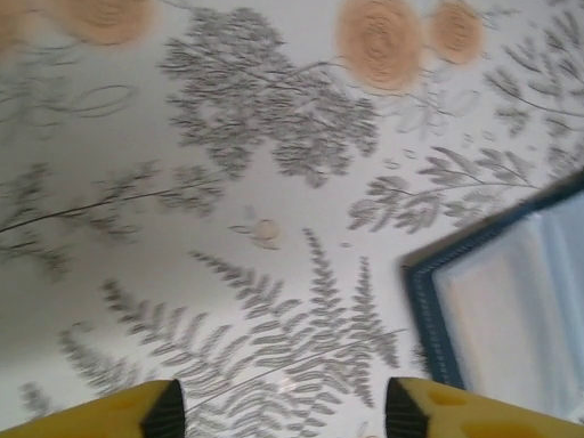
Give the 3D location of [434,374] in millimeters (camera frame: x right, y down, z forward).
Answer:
(61, 67, 189)

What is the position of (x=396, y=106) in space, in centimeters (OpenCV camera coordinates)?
(4.3, -4.6, 18.7)

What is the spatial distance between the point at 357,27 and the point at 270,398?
0.482 feet

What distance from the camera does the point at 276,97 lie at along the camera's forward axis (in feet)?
0.537

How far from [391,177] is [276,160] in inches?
2.04

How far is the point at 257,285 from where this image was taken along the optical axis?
0.159 m

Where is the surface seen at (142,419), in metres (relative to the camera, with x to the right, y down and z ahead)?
(-0.024, 0.032, 0.070)

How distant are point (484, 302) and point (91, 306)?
0.520ft

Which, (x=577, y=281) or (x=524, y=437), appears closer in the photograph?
(x=524, y=437)

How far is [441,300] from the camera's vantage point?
7.36 inches

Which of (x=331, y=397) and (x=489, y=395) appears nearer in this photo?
(x=331, y=397)

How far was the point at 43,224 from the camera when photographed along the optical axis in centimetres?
13.0

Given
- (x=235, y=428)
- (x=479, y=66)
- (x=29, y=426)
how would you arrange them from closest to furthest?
(x=29, y=426)
(x=235, y=428)
(x=479, y=66)

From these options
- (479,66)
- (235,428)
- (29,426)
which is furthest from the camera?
(479,66)

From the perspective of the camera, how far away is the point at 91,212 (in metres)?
0.135

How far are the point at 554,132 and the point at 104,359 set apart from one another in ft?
0.760

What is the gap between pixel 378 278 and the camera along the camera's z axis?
0.595 ft

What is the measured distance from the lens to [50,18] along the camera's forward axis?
0.132 m

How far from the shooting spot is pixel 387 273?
0.602 ft

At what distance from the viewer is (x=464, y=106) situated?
204mm

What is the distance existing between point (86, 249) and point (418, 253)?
0.130 meters

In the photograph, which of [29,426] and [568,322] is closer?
[29,426]

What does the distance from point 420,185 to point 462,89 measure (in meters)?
0.050
